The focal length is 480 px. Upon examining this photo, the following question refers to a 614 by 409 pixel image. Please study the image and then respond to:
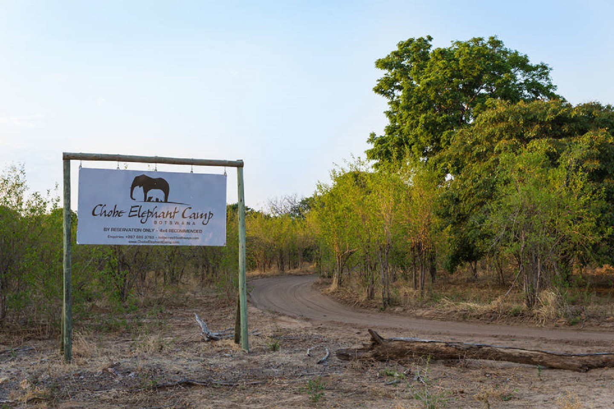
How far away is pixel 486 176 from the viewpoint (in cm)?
1841

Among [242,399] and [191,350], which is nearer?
[242,399]

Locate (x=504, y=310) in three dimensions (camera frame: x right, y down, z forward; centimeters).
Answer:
(576, 309, 1412)

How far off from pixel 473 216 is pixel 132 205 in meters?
13.1

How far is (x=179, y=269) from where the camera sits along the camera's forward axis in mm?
21828

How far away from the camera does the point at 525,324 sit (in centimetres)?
1320

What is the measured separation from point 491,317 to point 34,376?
38.1 ft

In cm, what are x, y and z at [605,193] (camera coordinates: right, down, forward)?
(1052, -38, 1706)

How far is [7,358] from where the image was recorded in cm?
856

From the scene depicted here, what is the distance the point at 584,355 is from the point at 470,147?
1295 centimetres

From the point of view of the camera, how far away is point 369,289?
19.0m

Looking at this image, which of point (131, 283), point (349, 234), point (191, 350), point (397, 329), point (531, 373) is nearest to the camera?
point (531, 373)

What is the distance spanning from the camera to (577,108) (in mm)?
18203

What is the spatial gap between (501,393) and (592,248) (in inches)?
499

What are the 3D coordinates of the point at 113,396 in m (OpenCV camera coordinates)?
(-2.54, 2.52, 6.34)

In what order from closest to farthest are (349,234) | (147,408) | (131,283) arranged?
(147,408), (131,283), (349,234)

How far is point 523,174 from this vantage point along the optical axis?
15.1 metres

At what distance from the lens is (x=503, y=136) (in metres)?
18.5

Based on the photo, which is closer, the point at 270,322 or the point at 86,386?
the point at 86,386

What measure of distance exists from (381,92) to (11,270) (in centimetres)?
2135

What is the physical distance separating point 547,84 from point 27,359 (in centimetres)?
2509

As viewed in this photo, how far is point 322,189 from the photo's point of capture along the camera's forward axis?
26.5 meters

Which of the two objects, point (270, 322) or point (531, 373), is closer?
point (531, 373)
